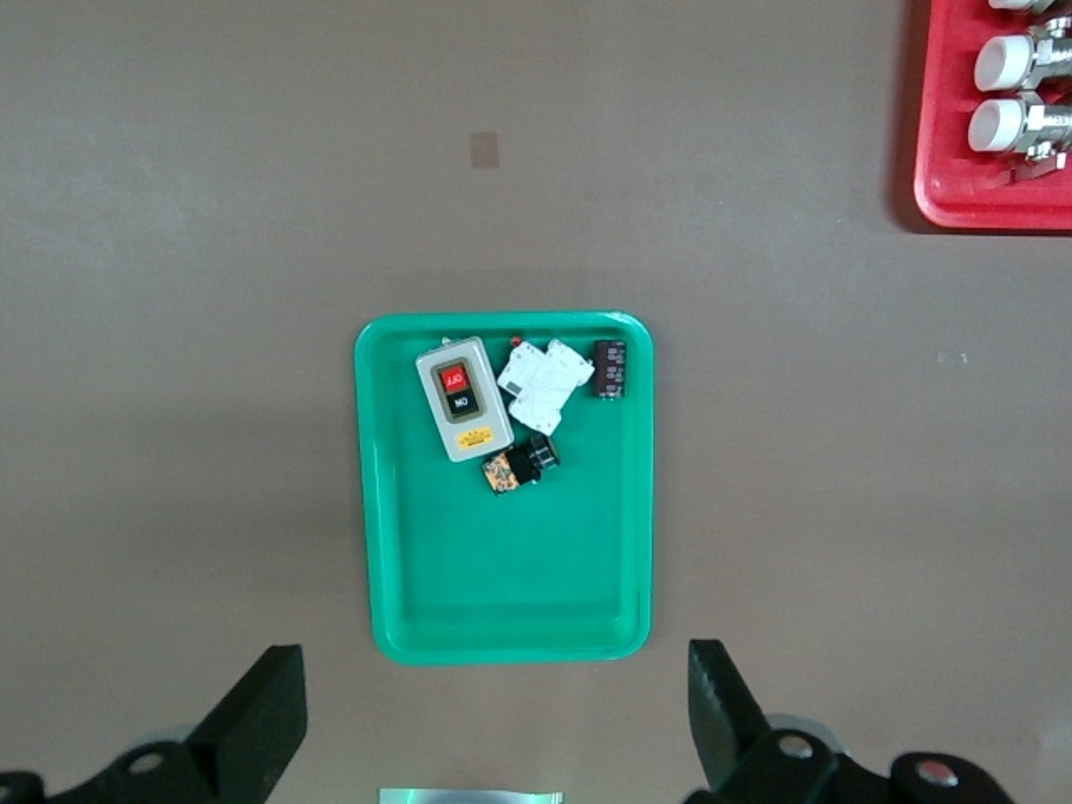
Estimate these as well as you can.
What's the minimum gripper opening that fits around the green tray @ x=503, y=570? Answer in cm. Just the number.
26.7
At what distance from the camera does the green tray @ x=503, y=570 appear? Answer in cm. Just the number.
63.3
